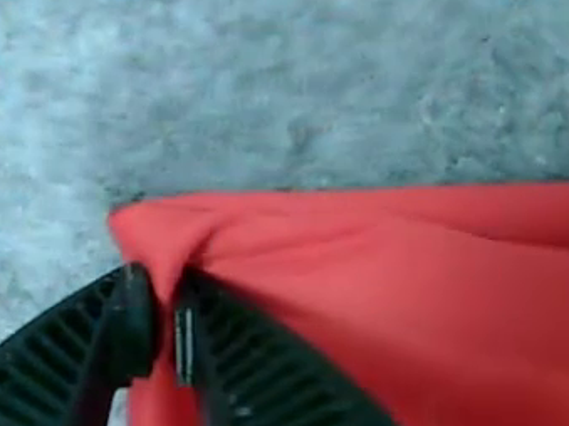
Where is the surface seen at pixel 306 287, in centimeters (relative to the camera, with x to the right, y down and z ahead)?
(0.4, 1.3, 14.0)

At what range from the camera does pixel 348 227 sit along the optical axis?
5.48 inches

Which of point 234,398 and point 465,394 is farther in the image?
point 465,394

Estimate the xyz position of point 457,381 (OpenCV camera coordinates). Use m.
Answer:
(0.031, 0.031, 0.148)

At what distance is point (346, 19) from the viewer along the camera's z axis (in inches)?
5.11

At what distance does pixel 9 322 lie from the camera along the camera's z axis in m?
0.135

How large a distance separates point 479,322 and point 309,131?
0.047m

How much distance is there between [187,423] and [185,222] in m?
0.035

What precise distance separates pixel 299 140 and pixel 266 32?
0.020 m

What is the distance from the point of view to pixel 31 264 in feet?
0.433

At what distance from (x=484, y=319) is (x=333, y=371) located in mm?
51

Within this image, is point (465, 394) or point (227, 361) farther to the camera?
point (465, 394)

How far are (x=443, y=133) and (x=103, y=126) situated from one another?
6.0cm

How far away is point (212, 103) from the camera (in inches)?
5.13

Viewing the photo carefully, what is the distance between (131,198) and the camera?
0.132m

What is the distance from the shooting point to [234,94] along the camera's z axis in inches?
5.14

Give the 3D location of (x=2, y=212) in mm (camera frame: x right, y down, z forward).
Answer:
(-49, 0, 128)

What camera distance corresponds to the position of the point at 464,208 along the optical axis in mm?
142

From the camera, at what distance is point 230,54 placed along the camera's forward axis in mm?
128

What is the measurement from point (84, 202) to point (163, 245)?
0.016 m
